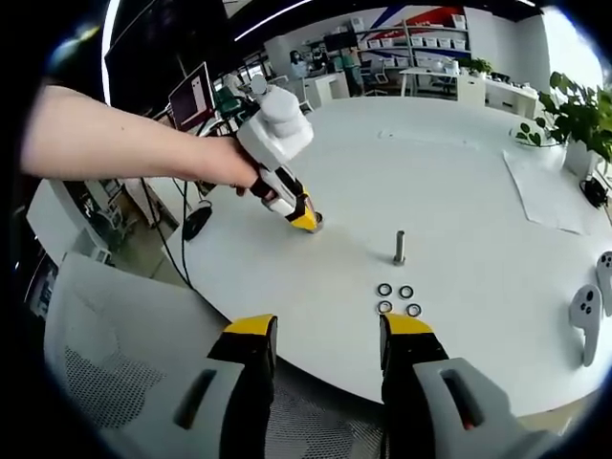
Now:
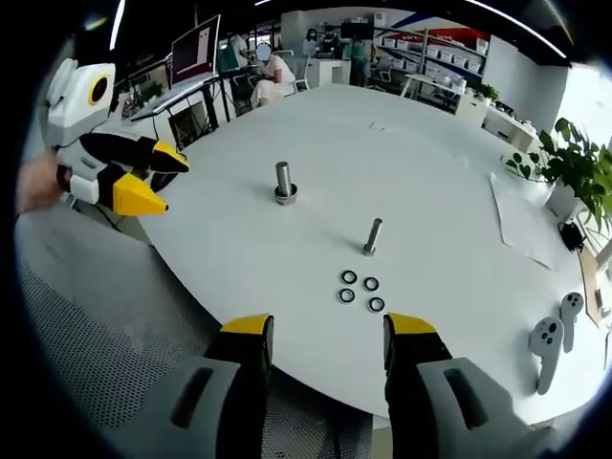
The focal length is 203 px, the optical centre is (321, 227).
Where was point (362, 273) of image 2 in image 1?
[396, 283]
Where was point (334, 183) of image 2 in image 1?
[355, 202]
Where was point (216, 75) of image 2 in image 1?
[219, 119]
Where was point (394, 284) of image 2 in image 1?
[428, 288]
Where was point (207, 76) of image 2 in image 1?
[211, 122]
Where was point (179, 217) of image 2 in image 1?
[214, 261]
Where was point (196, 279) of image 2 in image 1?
[242, 315]
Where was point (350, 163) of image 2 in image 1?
[367, 179]
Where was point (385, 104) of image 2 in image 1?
[389, 108]
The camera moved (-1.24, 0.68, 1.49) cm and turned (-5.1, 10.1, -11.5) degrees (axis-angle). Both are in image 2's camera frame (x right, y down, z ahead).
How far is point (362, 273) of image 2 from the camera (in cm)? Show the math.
Match in image 1: (396, 283)
Lens distortion: too large to triangulate
Estimated depth ≈ 24.2 cm
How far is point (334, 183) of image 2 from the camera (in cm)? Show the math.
Match in image 1: (355, 202)
Lens distortion: small
With the camera's turn undone = (355, 202) rotated by (5.1, -10.1, 11.5) degrees = (325, 188)
Disparity in x = 325 − 334 = -9 px, too small to triangulate
Estimated depth ≈ 35.2 cm
